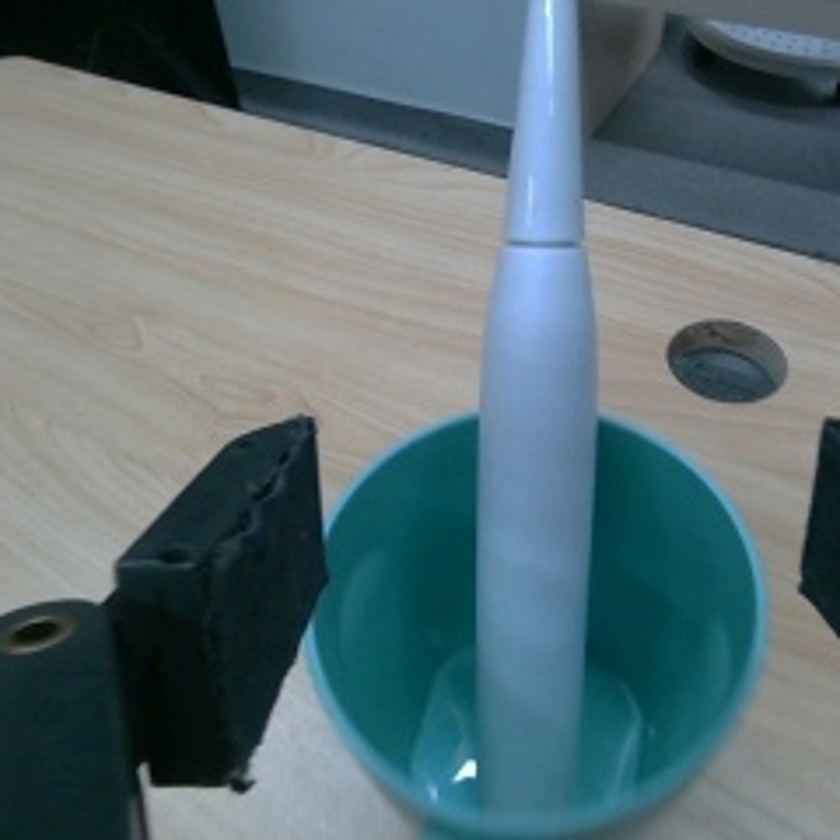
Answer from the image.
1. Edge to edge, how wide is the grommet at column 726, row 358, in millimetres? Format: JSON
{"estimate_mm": 50}
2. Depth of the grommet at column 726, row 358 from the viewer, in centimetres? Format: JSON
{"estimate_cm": 32.5}
